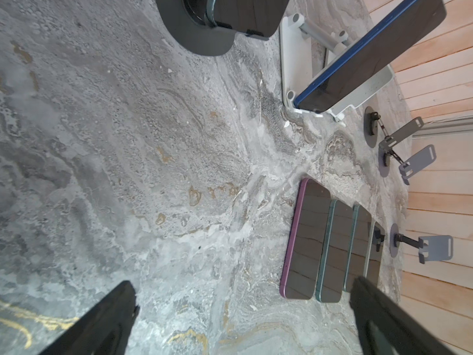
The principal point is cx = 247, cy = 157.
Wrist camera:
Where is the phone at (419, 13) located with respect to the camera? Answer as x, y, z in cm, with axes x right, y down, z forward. (15.4, -12.4, 19.1)
